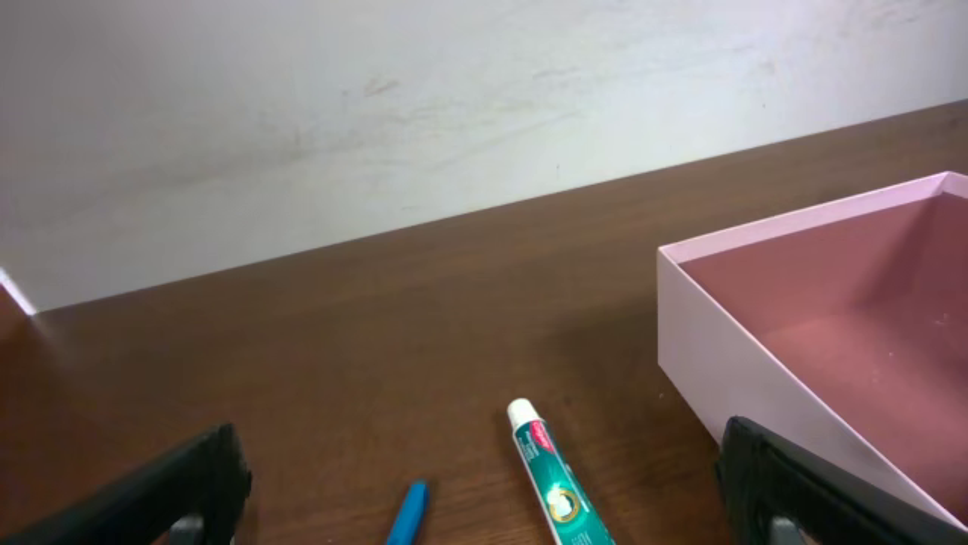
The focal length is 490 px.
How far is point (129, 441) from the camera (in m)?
0.370
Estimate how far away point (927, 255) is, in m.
0.319
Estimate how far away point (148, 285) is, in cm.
60.6
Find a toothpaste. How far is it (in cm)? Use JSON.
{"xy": [572, 520], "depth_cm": 23.5}
